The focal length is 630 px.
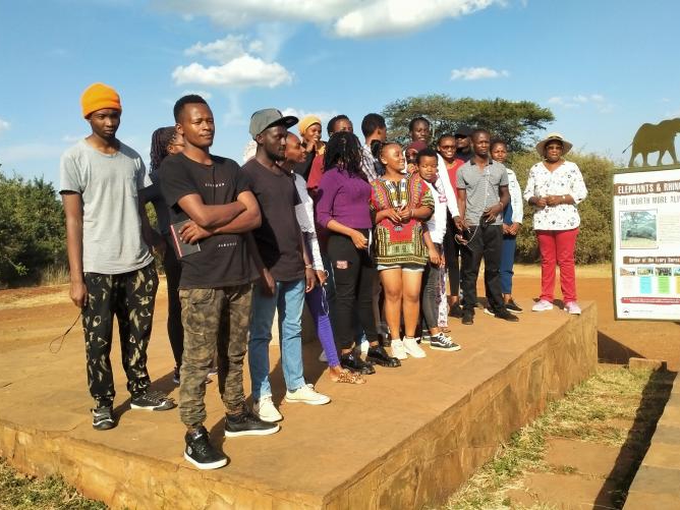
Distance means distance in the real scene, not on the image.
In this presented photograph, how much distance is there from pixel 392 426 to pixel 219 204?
4.57 feet

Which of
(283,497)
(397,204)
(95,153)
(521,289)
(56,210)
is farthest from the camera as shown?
(56,210)

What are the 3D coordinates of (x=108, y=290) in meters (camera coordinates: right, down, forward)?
(-1.22, 0.19, 3.32)

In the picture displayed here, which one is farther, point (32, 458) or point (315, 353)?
point (315, 353)

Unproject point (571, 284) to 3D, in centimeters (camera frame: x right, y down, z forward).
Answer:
(228, 29, 619)

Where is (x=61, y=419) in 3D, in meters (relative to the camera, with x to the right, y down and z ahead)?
(-1.55, 0.92, 3.53)

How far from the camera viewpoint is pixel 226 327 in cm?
305

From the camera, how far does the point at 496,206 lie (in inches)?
228

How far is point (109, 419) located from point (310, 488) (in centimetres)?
140

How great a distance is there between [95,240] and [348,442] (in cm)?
166

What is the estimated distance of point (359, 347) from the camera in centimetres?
485

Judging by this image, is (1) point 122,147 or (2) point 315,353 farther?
(2) point 315,353

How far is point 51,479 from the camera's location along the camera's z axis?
11.0 ft

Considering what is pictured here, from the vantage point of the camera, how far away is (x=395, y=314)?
4.54 metres

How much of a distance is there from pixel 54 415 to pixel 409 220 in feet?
8.49

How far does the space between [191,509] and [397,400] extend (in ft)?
4.36

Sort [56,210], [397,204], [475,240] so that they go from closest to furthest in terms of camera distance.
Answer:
[397,204] < [475,240] < [56,210]

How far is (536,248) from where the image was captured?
58.5 feet

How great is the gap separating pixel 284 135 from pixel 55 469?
7.10 ft

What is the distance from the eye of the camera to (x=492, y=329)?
5.55 meters

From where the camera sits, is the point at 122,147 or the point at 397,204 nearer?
the point at 122,147

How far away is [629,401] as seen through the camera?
5.71 metres

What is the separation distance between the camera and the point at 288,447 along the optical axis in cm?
294
